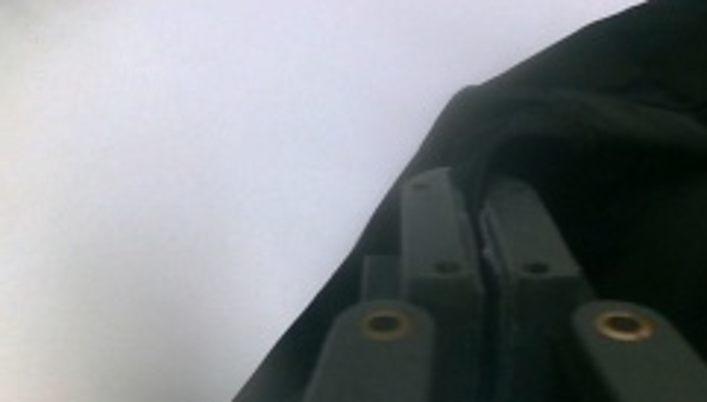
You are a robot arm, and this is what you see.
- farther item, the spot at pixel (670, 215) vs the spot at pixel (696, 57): The spot at pixel (696, 57).
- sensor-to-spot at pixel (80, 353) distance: 0.146 m.
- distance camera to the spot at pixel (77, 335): 0.148 m.
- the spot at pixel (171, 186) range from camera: 0.168 m.
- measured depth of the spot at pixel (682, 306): 0.117 m.
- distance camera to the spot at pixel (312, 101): 0.178 m.
